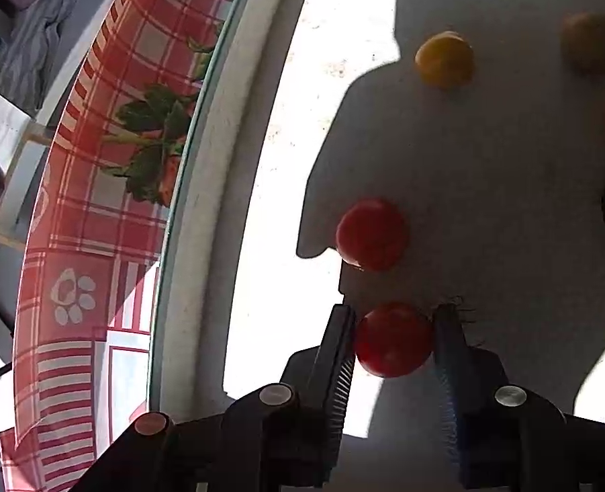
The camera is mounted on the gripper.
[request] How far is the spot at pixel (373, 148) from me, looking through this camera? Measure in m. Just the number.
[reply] 0.136
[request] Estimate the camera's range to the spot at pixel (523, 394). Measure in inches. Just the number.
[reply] 2.9
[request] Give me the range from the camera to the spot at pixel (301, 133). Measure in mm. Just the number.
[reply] 140
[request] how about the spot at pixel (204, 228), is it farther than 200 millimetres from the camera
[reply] no
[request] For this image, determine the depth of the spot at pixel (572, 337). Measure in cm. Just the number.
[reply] 12.0
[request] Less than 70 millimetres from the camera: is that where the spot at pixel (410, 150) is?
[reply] no
